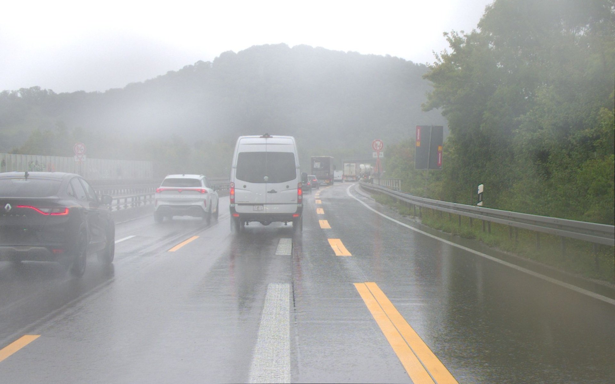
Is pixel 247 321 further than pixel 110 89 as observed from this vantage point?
No

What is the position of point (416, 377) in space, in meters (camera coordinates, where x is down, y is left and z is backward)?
(1.40, -0.83, -8.18)

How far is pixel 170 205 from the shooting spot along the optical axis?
113 feet

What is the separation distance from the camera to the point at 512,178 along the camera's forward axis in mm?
43948

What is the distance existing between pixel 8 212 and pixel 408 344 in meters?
7.02

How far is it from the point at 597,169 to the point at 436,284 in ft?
130

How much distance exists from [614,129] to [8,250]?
64.0ft

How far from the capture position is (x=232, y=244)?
2855 centimetres

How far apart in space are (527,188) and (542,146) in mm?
2865

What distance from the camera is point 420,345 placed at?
979cm

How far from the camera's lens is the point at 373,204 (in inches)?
2720

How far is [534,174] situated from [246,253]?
582 inches

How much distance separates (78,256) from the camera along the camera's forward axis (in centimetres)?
1502

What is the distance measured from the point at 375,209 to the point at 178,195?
35.3 metres

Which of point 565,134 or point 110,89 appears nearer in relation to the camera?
point 565,134

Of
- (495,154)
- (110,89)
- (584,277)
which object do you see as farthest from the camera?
(110,89)

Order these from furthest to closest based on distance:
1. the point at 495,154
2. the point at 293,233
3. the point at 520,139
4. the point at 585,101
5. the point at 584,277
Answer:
1. the point at 495,154
2. the point at 520,139
3. the point at 585,101
4. the point at 293,233
5. the point at 584,277

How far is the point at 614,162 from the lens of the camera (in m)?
27.6

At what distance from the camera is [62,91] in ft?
219

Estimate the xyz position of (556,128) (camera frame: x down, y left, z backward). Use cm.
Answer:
(-207, -871, -3814)

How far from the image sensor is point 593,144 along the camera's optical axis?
1285 inches

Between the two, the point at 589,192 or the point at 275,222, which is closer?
the point at 275,222

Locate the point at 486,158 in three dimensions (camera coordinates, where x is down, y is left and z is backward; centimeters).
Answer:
(-145, -877, -5327)
